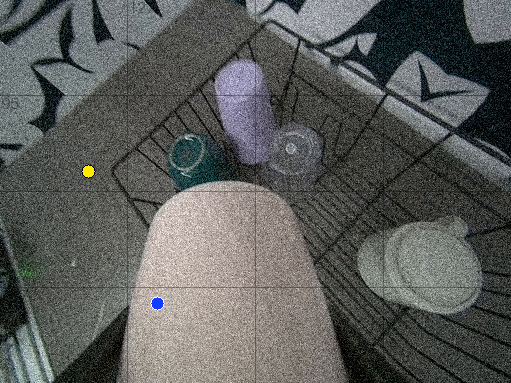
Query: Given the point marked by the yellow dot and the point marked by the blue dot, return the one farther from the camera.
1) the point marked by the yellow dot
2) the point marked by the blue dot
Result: 1
